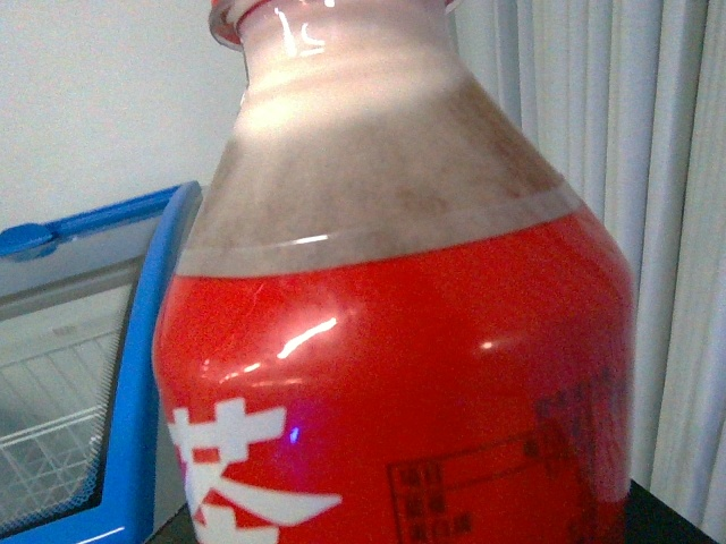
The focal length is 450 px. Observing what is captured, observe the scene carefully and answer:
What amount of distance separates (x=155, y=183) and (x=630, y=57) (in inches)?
30.99

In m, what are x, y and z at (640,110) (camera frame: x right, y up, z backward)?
(0.218, 0.132, -0.352)

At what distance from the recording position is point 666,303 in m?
0.389

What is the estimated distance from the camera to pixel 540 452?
62mm

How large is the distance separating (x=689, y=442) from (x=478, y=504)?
1.507ft

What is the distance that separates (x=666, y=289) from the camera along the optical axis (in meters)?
0.384

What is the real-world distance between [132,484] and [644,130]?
1.496ft

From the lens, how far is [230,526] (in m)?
0.066

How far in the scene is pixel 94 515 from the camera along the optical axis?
27.9 cm

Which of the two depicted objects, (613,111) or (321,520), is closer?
(321,520)

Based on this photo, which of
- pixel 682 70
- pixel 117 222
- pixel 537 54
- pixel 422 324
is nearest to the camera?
pixel 422 324

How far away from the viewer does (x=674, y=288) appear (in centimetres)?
38.2

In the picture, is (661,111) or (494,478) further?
(661,111)

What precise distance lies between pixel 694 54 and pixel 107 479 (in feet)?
1.610

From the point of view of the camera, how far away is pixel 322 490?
0.201 ft

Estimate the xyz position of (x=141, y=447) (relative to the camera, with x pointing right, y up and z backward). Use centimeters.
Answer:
(-15.5, -11.8, -31.3)

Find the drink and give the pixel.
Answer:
(386,341)

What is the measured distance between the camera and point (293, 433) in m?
0.060
